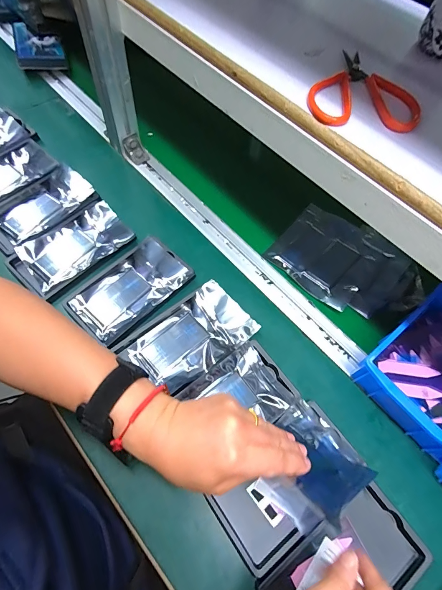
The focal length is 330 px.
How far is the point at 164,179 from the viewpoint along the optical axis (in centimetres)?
56.1

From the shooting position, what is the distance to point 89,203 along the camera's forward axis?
1.639 feet

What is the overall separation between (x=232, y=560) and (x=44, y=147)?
65.1 cm

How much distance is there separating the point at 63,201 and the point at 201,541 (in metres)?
0.48

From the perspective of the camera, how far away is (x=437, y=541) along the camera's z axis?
1.147 ft

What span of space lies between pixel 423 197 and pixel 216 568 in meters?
0.39

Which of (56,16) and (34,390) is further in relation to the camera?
(56,16)

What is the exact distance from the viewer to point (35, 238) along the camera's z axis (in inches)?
18.43

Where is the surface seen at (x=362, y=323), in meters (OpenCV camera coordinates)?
(0.198, 0.040, 0.462)

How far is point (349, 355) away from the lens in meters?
0.44

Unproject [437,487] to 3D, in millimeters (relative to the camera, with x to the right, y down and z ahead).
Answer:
(244, 216, 370)

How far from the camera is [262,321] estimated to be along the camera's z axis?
0.46 m

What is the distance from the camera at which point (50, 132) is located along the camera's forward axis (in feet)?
1.95

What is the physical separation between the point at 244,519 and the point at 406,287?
374 mm

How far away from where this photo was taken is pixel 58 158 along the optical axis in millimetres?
537

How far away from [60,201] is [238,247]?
0.28 metres

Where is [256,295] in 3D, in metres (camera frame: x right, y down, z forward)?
(0.051, 0.000, 0.477)

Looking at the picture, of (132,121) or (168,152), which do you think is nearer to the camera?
(132,121)

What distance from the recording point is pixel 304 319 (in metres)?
0.46

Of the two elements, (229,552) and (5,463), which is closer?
(5,463)

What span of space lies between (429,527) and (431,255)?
29.6 centimetres

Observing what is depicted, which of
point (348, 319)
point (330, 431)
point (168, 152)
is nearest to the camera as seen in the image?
point (330, 431)

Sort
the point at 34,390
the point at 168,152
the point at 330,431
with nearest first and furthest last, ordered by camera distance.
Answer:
the point at 34,390, the point at 330,431, the point at 168,152
